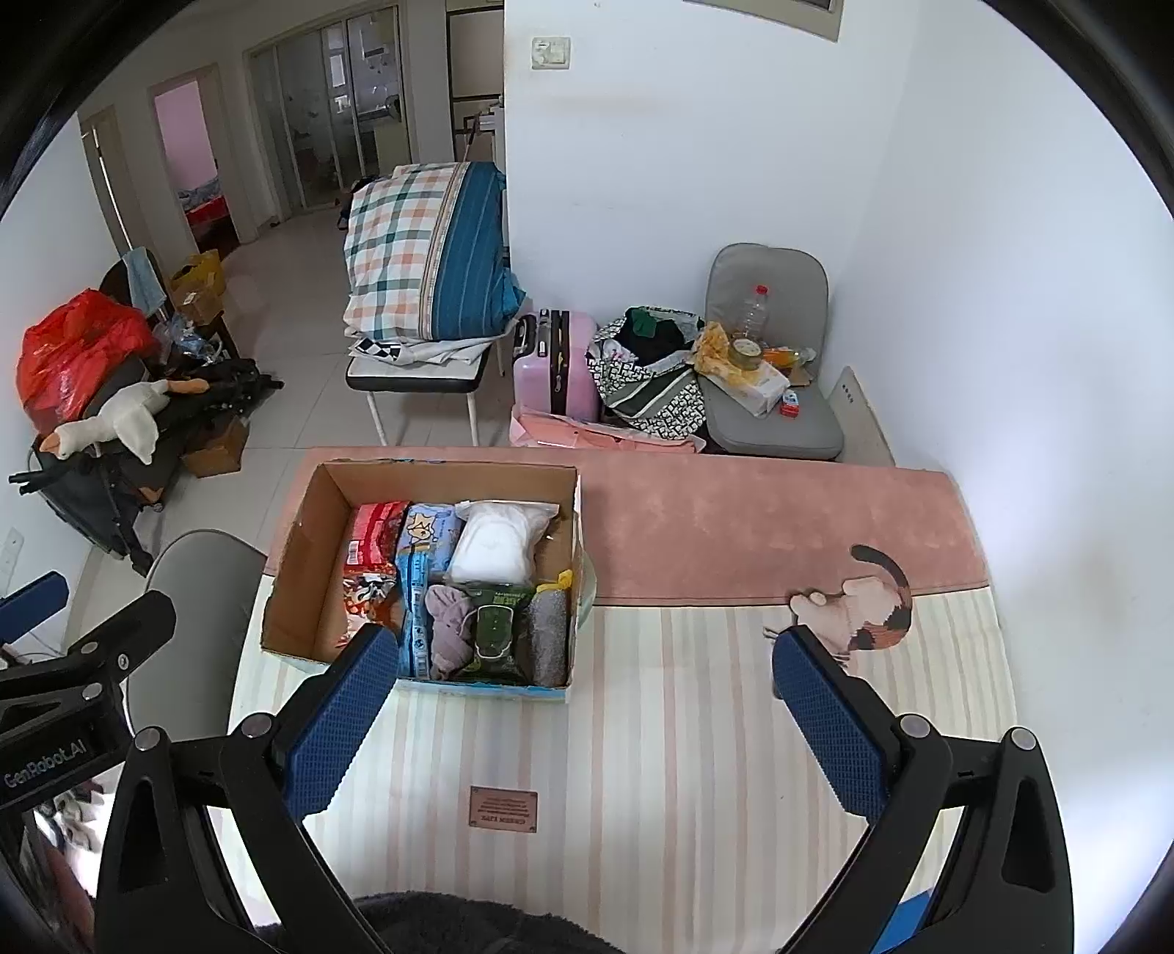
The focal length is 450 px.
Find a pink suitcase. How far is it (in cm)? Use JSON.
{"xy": [552, 379], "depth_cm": 114.7}
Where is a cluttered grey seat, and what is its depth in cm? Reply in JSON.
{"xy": [797, 279], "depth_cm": 108.1}
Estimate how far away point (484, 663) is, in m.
0.439
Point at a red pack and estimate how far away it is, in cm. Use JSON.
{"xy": [376, 521], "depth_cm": 53.3}
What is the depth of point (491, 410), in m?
1.667
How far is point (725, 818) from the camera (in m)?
0.394
